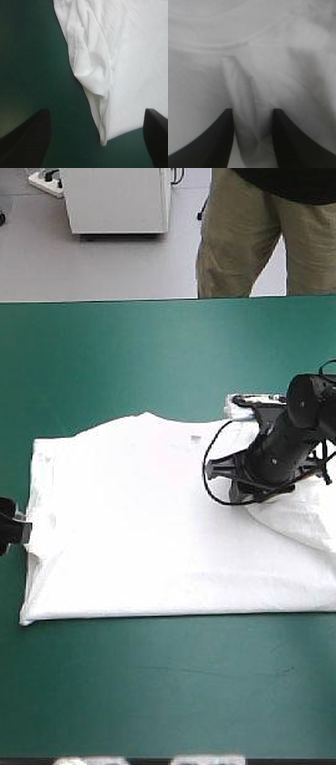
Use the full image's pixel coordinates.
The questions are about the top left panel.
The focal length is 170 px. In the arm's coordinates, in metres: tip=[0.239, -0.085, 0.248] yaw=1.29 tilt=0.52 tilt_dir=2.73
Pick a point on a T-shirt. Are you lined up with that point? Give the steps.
T-shirt: pixel (151, 62)
Going straight down, the gripper lands at: (90, 109)
Offset right in the picture ≈ 0.109 m
Offset up in the picture ≈ 0.079 m
Picture right, in the arm's axes = (cos(yaw), sin(yaw)) = (cos(1.29), sin(1.29)) = (0.277, 0.961)
Picture up, in the arm's axes = (-sin(yaw), cos(yaw)) = (-0.961, 0.277)
Move = offset right × picture right + offset up × picture up = 0.109 × (0.277, 0.961) + 0.079 × (-0.961, 0.277) = (-0.046, 0.127) m
Goal = tip + move = (0.239, -0.085) + (-0.046, 0.127) = (0.193, 0.042) m
Length of the move = √((-0.046)² + 0.127²) = 0.135 m
Lined up (within 0.02 m)? 0.135 ≥ 0.02, so no
